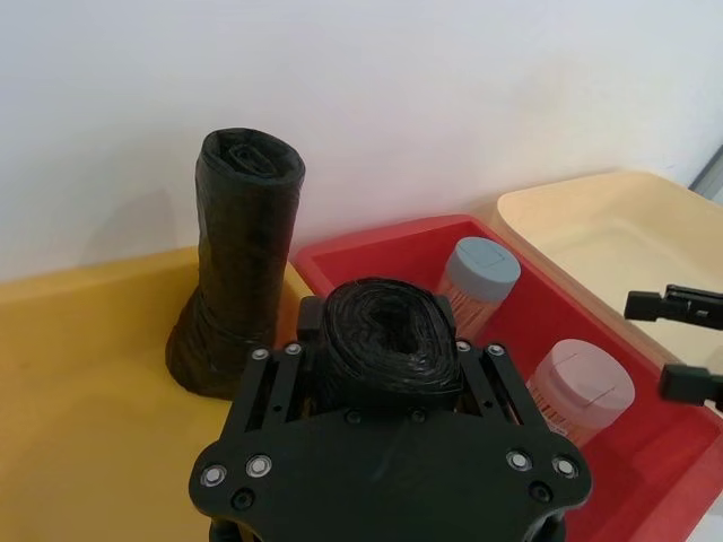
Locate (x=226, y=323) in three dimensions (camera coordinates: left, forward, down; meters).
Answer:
(0.072, 0.238, 0.027)

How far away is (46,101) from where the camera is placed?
0.182m

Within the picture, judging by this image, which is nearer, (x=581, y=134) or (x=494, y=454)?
(x=494, y=454)

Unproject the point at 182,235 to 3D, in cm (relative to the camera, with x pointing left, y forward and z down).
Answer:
(10.6, 26.4, -2.2)

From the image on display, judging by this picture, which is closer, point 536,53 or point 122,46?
point 122,46

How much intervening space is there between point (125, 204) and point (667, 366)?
0.285 m

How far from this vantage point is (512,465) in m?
0.116

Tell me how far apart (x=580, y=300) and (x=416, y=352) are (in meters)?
0.254

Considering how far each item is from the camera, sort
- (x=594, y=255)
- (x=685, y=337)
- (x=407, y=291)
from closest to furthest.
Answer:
1. (x=407, y=291)
2. (x=685, y=337)
3. (x=594, y=255)

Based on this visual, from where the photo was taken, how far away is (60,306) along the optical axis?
23.4 cm

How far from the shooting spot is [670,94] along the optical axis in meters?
0.548

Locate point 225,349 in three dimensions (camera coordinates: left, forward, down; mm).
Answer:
(75, 247, 43)

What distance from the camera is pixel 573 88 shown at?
42.1cm

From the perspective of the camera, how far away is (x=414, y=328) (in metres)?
0.153

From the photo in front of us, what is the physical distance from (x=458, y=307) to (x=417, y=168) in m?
0.113

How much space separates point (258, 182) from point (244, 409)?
0.097 m

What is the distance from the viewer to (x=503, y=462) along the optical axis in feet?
0.384

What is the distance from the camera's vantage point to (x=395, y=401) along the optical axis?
0.436 ft

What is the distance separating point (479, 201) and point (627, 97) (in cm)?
22.7

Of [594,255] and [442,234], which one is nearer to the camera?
[442,234]

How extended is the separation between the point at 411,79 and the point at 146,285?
0.210m

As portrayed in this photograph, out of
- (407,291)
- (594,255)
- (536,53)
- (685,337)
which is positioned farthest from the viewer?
(594,255)

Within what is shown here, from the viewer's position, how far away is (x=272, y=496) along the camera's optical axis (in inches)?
4.24
